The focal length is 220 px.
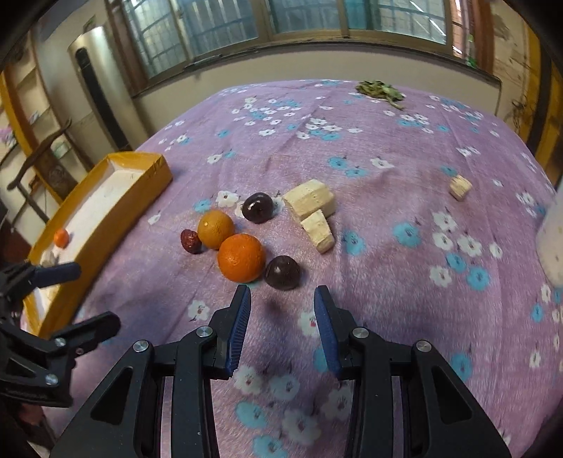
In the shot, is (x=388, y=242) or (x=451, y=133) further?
(x=451, y=133)

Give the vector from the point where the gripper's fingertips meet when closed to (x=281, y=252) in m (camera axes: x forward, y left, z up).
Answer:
(0.039, 0.000, 0.023)

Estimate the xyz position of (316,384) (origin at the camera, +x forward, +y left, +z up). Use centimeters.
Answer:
(10.5, -2.2, -8.9)

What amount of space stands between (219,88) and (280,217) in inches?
57.29

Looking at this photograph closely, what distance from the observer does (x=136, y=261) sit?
0.630 feet

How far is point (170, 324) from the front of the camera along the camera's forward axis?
144 millimetres

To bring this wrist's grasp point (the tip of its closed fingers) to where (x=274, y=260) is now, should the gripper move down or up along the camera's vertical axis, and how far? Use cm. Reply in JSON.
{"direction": "up", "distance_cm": 2.0}

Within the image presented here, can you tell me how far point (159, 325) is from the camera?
0.14m

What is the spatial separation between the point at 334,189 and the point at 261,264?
0.10 meters

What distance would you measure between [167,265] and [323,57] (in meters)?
1.23

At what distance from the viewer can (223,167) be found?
25.9 centimetres

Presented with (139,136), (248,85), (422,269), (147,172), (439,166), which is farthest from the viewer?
(139,136)

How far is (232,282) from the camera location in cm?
15.9

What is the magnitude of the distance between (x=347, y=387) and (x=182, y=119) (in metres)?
0.60

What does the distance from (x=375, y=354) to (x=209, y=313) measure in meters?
0.12

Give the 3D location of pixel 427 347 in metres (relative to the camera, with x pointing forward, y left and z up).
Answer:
(0.061, -0.057, -0.043)

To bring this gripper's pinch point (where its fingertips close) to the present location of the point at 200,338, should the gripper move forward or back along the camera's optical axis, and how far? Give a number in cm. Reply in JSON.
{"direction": "back", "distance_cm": 5.6}

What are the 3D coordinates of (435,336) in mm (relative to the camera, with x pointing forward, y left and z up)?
(104, -103, -68)

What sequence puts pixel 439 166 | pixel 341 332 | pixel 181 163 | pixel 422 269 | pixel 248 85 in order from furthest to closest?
pixel 248 85, pixel 181 163, pixel 439 166, pixel 422 269, pixel 341 332

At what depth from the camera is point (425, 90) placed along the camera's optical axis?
0.75 meters

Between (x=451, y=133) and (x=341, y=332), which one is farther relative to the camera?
(x=451, y=133)

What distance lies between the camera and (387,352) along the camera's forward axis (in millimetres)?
63

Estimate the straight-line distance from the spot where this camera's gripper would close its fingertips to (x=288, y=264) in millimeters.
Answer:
20

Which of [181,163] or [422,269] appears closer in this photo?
[422,269]

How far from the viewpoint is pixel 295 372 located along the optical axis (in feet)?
0.37

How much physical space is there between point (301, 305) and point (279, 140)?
226 mm

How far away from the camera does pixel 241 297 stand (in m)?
0.10
